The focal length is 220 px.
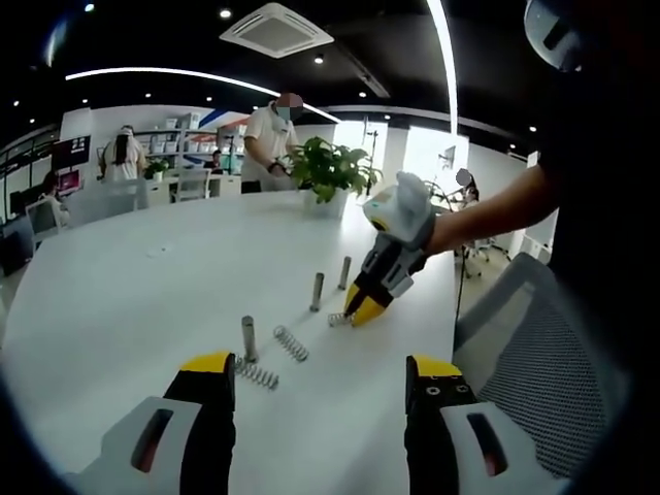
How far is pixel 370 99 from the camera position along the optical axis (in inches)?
160.20

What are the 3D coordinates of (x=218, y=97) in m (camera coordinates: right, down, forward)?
(-2.567, -3.849, 3.751)

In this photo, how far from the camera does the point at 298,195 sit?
139.4 cm

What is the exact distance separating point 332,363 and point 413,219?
18.6cm

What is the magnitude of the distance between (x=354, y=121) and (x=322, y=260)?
5.844 metres

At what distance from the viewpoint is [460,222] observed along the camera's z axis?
247 mm

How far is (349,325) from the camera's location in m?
0.290

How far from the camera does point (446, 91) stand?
8.903 feet

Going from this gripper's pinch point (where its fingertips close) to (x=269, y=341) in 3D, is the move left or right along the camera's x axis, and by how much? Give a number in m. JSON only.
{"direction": "left", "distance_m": 0.069}

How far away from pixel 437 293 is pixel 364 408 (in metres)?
0.313

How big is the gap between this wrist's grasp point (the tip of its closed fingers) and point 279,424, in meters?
0.102

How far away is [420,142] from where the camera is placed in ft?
13.897

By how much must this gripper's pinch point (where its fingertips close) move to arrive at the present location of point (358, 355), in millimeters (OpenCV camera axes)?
(37, 59, 123)

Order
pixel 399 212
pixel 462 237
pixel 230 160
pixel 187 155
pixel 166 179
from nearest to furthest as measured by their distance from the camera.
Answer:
pixel 399 212 → pixel 462 237 → pixel 166 179 → pixel 230 160 → pixel 187 155

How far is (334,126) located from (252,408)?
6370 mm

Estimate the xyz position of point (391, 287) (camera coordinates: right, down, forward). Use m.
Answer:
(0.083, 0.038, 0.259)

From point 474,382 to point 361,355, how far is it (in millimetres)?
159

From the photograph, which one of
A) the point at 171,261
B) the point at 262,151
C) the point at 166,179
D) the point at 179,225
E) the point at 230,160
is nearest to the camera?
the point at 171,261

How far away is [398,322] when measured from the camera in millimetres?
306

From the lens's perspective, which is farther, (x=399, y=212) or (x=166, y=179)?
(x=166, y=179)

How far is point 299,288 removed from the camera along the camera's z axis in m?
0.364

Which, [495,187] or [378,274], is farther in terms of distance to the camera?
[495,187]

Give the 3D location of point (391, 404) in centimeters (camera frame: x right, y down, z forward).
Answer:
(6.7, 14.9, 17.4)

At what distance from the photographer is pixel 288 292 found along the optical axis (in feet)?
1.139

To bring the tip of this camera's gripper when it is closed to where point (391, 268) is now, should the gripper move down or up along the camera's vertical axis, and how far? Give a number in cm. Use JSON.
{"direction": "up", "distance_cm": 4.1}

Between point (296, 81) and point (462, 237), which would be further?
point (296, 81)

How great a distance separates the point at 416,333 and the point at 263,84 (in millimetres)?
5398
